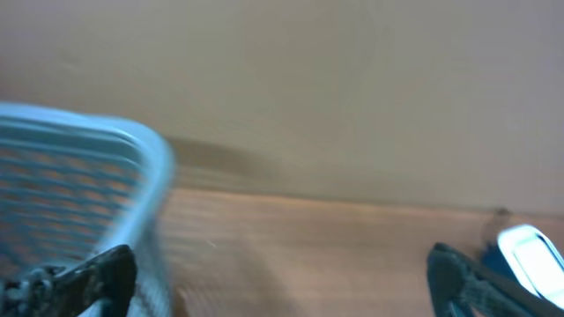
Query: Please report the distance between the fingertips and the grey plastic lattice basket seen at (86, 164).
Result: Close to 0.269 meters.
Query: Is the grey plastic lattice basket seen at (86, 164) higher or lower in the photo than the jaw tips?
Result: The grey plastic lattice basket seen at (86, 164) is higher in the photo.
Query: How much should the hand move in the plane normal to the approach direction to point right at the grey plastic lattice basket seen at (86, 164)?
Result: Go 0.194 meters left and 0.056 meters down.
